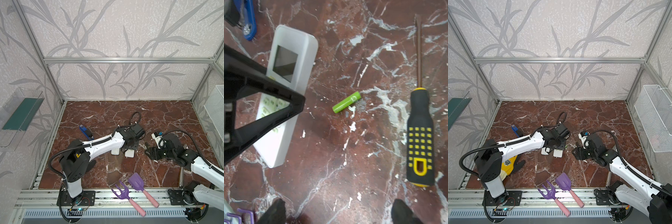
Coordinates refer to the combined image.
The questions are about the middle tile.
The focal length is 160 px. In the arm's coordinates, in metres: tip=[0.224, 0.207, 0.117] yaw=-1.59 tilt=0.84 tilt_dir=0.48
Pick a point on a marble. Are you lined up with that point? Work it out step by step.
Marble: at (360, 169)
Spot straight below the gripper: (377, 183)
Gap right in the image ≈ -0.020 m
Gap up in the image ≈ 0.014 m
Image right, in the arm's axes = (cos(yaw), sin(yaw)) = (cos(-1.59), sin(-1.59)) = (-0.019, -1.000)
Image up, in the arm's axes = (-sin(yaw), cos(yaw)) = (1.000, -0.019)
Move = gap right · image right + gap up · image up = -0.020 · (-0.019, -1.000) + 0.014 · (1.000, -0.019) = (0.014, 0.020) m
Goal = tip + move = (0.224, 0.207) + (0.014, 0.020) = (0.238, 0.227) m
Length of the move = √(0.014² + 0.020²) = 0.024 m
Lined up (within 0.02 m)? 0.024 ≥ 0.02, so no
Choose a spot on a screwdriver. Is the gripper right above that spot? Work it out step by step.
Screwdriver: at (420, 135)
Spot straight below the gripper: (377, 183)
Gap right in the image ≈ 0.051 m
Gap up in the image ≈ 0.046 m
Image right, in the arm's axes = (cos(yaw), sin(yaw)) = (cos(-1.59), sin(-1.59)) = (-0.019, -1.000)
Image up, in the arm's axes = (-sin(yaw), cos(yaw)) = (1.000, -0.019)
Move = gap right · image right + gap up · image up = 0.051 · (-0.019, -1.000) + 0.046 · (1.000, -0.019) = (0.045, -0.052) m
Goal = tip + move = (0.224, 0.207) + (0.045, -0.052) = (0.269, 0.155) m
Length of the move = √(0.045² + (-0.052)²) = 0.069 m
Lined up (within 0.02 m)? 0.069 ≥ 0.02, so no
